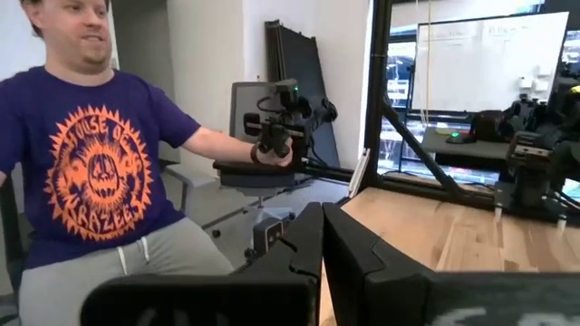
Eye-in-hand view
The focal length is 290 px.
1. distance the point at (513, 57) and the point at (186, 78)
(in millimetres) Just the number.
3251
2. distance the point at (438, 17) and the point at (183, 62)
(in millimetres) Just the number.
2735
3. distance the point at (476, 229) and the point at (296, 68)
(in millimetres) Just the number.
2737
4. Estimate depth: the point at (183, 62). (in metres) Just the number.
2.972
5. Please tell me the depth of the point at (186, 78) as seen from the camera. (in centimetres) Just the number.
299.7
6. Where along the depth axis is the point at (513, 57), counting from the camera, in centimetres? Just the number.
284.0
